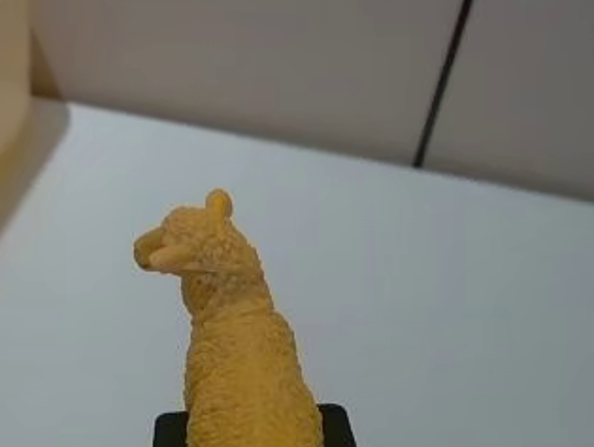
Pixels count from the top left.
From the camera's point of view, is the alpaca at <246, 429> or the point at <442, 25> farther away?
point at <442, 25>
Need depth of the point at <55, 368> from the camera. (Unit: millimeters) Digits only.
255
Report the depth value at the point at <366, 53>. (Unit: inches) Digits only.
14.3
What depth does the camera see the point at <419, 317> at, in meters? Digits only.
0.307
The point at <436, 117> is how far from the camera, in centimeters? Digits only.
38.0
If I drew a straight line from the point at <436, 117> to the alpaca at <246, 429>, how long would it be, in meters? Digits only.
0.263
